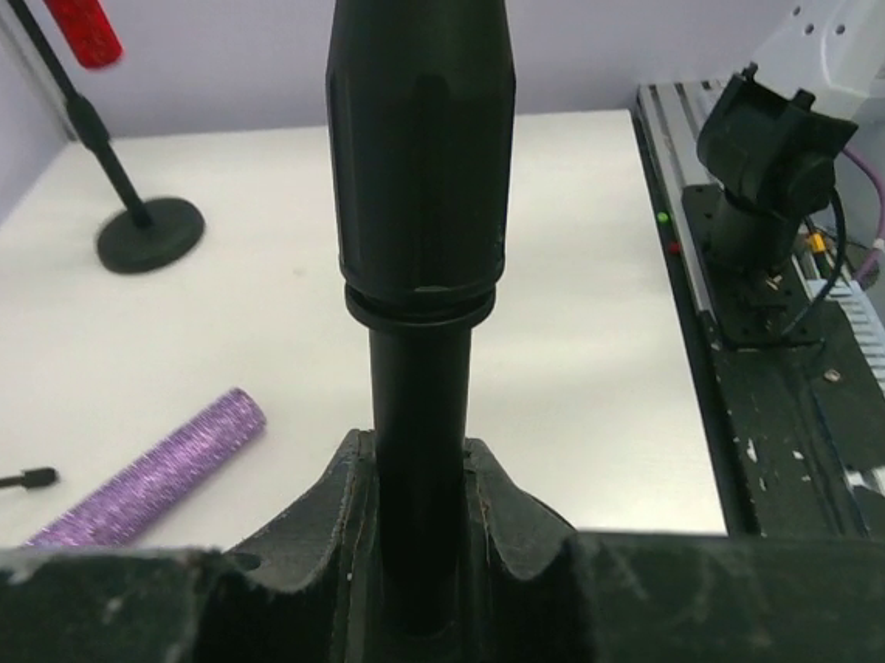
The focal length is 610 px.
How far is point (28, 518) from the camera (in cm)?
43.0
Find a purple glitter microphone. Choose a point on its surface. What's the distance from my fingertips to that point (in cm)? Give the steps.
Where the fingertips would meet: pixel (420, 449), depth ≈ 14.9 cm
Purple glitter microphone: pixel (141, 494), depth ≈ 39.6 cm
Forward = object depth − fingertip depth = 39.6 − 14.9 = 24.7 cm
Right of the fingertips ≈ -18.8 cm
Down from the fingertips ≈ 6.0 cm
Distance = √(forward² + right² + down²) = √(24.7² + (-18.8)² + 6.0²) = 31.6 cm
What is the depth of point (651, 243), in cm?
54.3
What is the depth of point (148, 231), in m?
0.610
